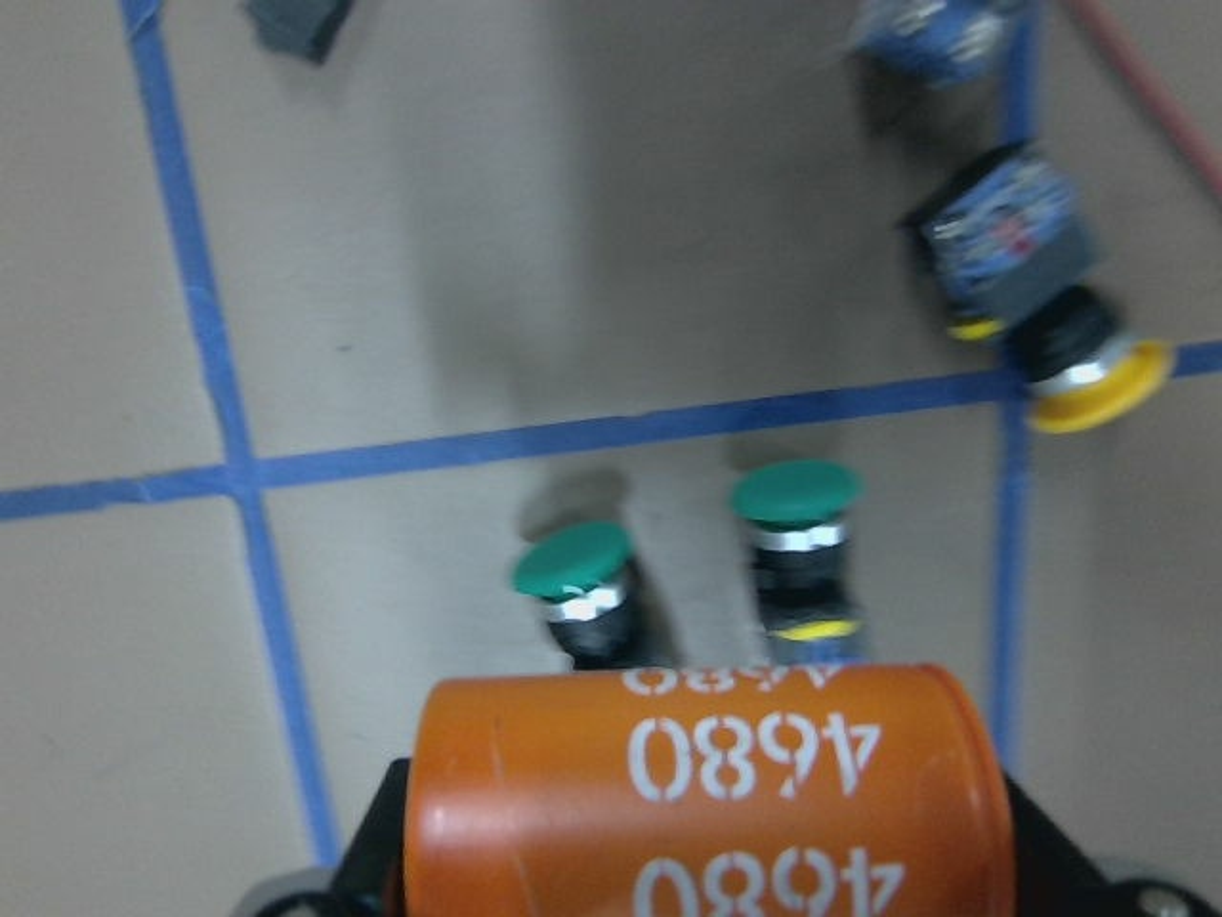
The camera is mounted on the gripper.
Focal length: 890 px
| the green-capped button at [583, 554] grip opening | 3.6 cm |
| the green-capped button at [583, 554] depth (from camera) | 26.0 cm |
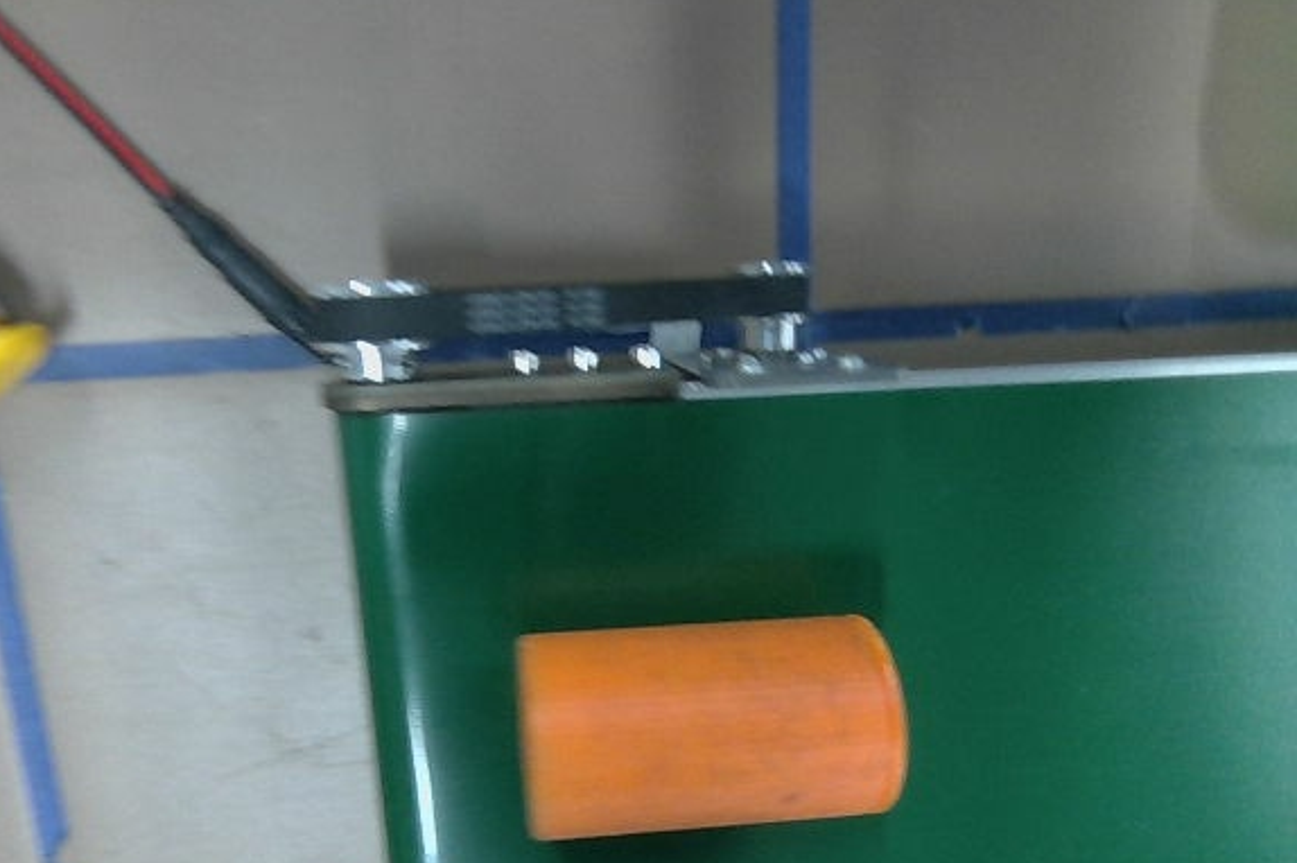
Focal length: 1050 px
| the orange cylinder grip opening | 4.5 cm |
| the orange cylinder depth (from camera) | 22.6 cm |
